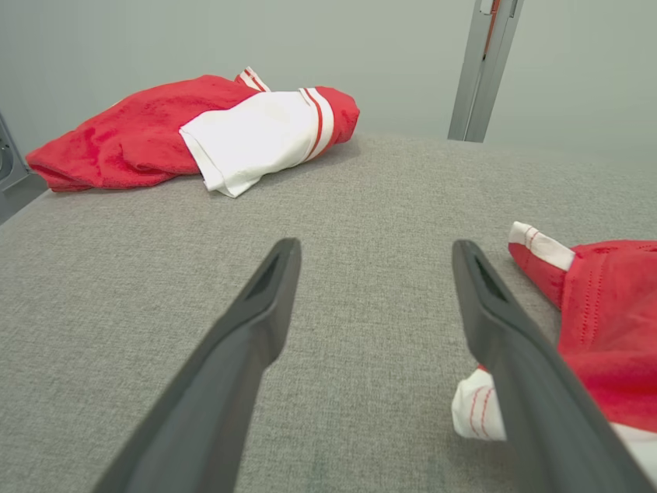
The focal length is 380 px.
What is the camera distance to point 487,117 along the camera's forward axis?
0.688 meters

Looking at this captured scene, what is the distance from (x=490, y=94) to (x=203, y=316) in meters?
0.660

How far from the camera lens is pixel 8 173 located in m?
0.921

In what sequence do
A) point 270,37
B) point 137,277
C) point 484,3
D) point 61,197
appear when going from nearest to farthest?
point 137,277, point 61,197, point 484,3, point 270,37

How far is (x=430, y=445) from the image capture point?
166mm

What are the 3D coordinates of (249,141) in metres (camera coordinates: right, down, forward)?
(-0.065, -0.090, 0.322)

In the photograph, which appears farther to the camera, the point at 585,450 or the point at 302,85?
the point at 302,85

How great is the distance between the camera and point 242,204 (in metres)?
0.302

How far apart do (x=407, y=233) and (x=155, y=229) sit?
0.180m

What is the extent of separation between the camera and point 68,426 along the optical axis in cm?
17.9

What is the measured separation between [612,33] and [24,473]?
0.846 metres

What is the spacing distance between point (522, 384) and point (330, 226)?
0.220m

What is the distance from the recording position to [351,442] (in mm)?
169

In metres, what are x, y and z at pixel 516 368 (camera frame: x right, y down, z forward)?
(0.033, 0.022, 0.065)

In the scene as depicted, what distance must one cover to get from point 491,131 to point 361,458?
696 mm

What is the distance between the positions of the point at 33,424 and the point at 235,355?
0.168 m

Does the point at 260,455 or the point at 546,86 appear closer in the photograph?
the point at 260,455

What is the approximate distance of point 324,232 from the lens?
273mm

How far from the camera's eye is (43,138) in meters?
0.901

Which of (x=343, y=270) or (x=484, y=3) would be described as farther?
(x=484, y=3)

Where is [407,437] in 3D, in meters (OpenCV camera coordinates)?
(0.036, 0.085, 0.169)

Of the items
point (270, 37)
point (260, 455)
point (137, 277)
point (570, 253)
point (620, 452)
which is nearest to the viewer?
point (620, 452)

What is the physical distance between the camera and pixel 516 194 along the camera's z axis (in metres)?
0.315
